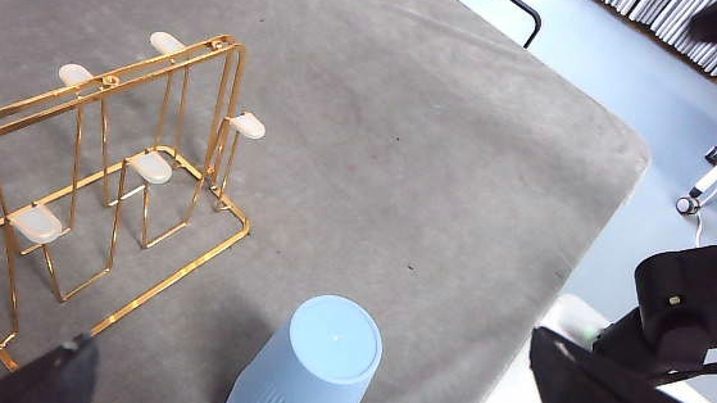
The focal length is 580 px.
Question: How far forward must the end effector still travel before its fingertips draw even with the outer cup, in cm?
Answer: 17.7 cm.

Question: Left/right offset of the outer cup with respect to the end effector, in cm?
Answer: 1.4 cm left.

